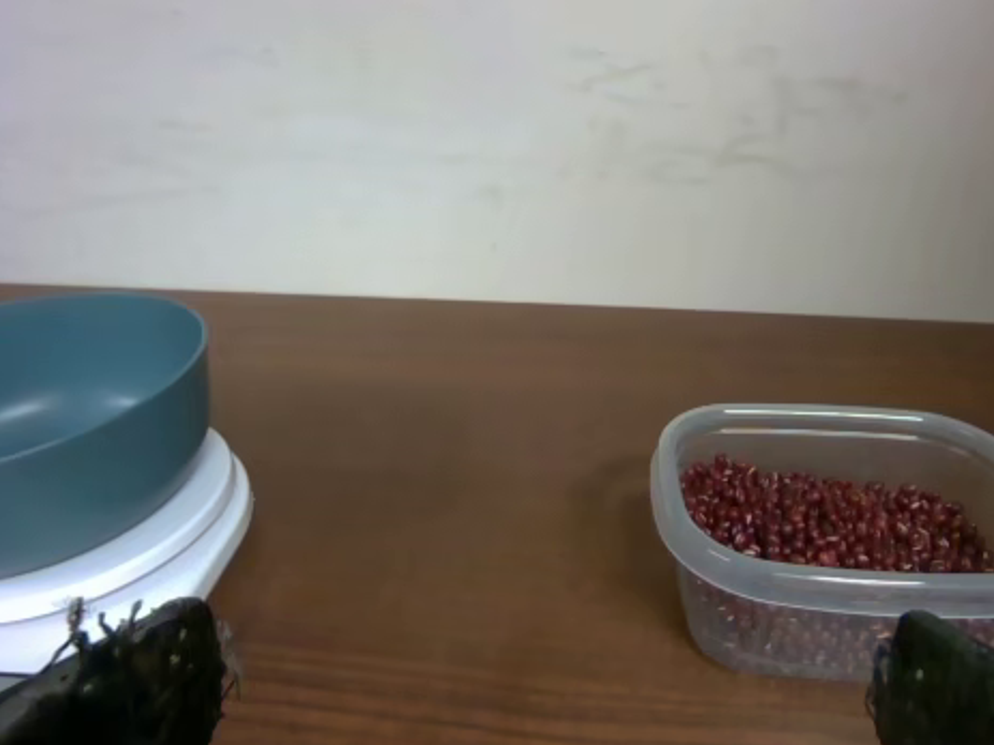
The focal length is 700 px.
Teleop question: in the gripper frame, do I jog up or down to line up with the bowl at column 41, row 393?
Go down.
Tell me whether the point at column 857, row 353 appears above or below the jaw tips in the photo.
In the photo, the point at column 857, row 353 is above the jaw tips.
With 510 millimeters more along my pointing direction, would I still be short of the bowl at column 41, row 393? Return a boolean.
False
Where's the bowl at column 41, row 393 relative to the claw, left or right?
The answer is left.
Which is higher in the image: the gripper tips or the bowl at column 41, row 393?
In the image, the bowl at column 41, row 393 appears higher than the gripper tips.
